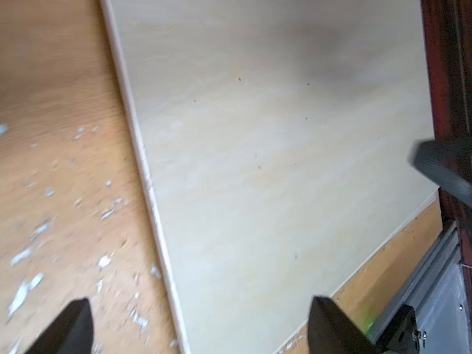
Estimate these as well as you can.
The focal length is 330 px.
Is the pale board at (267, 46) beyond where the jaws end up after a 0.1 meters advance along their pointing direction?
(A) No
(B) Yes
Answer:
(B)
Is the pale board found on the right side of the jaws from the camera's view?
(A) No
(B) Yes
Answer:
(B)
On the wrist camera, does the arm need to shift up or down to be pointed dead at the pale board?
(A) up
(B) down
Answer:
(A)
